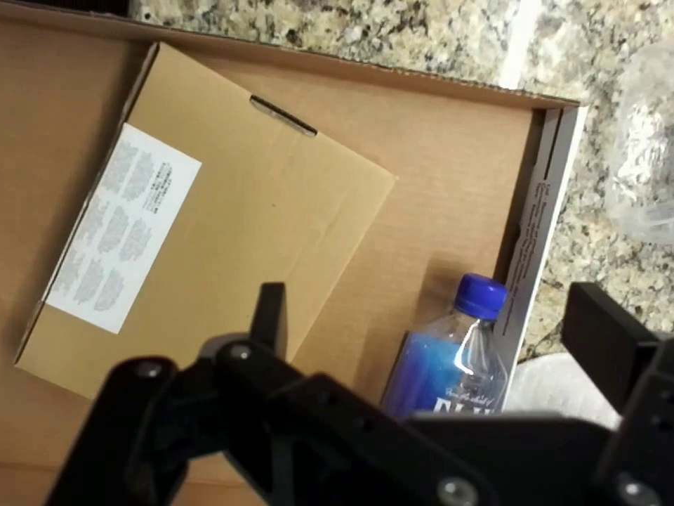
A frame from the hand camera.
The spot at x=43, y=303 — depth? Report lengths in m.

0.329

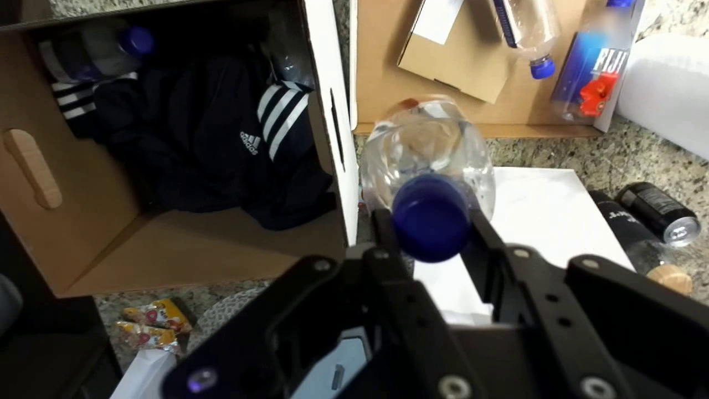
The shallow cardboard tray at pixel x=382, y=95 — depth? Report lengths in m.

0.650

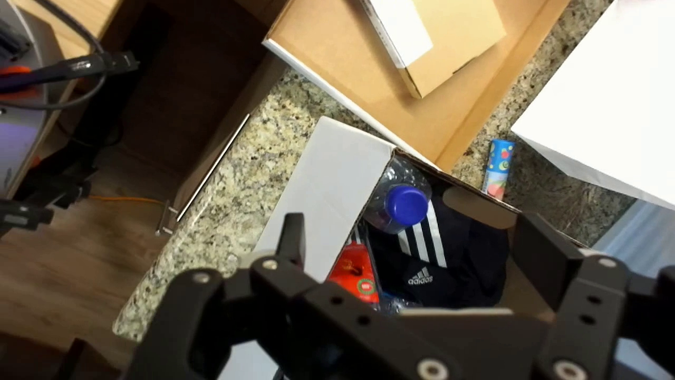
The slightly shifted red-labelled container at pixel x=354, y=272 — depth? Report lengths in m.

0.347

